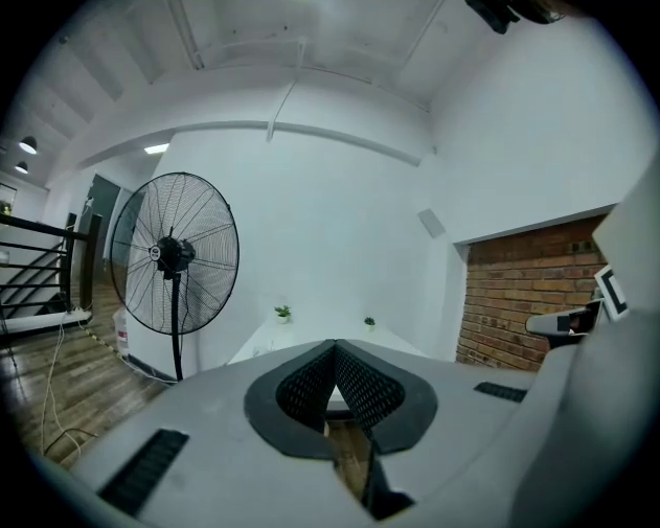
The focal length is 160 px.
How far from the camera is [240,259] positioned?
2.870ft

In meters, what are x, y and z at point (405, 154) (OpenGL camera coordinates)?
(0.610, 0.895, -1.060)

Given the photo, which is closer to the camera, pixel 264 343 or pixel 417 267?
pixel 264 343

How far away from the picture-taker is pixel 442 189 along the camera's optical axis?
986 mm

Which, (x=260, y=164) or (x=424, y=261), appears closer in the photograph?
(x=260, y=164)

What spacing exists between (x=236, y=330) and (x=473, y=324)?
1.50 metres

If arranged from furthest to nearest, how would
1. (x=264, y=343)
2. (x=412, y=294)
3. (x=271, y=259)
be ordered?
1. (x=412, y=294)
2. (x=271, y=259)
3. (x=264, y=343)

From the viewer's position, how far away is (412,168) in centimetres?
112.7

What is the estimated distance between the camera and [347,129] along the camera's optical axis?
994mm

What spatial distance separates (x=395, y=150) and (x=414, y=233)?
697 mm

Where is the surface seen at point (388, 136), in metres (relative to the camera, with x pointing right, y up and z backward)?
(0.481, 1.055, -1.049)

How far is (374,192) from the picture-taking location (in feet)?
3.43

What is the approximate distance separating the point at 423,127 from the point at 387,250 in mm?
1386

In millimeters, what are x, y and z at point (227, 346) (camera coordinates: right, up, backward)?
(-636, -513, -817)

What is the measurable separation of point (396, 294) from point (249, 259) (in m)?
0.97

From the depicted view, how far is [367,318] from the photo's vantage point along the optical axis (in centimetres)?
94.6

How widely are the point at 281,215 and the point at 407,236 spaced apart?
34.12 inches

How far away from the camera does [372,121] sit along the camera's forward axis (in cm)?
103.8

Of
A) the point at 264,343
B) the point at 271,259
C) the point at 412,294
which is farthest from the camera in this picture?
the point at 412,294

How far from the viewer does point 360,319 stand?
0.95m

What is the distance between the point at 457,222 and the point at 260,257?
1.32m

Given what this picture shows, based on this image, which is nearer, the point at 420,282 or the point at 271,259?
the point at 271,259

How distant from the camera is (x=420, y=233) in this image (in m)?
1.08
